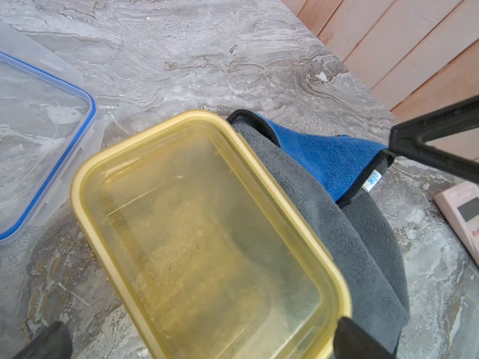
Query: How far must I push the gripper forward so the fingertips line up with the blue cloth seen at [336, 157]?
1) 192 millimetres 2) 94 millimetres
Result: 1
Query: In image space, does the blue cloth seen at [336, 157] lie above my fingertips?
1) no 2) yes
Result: 2
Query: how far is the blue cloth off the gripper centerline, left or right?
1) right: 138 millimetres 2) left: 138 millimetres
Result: 1
